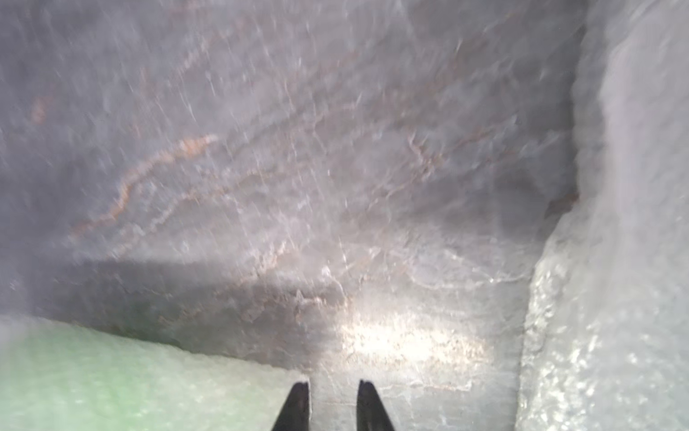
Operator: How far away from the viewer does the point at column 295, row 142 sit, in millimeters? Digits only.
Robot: 188
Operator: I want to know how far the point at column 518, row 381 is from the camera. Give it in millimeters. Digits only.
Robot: 164
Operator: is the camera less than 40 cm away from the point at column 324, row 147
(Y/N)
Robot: Y
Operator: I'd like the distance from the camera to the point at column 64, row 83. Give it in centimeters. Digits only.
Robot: 23.8
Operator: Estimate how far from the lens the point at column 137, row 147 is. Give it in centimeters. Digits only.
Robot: 22.3
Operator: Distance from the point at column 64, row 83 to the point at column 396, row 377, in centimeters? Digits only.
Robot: 32.5
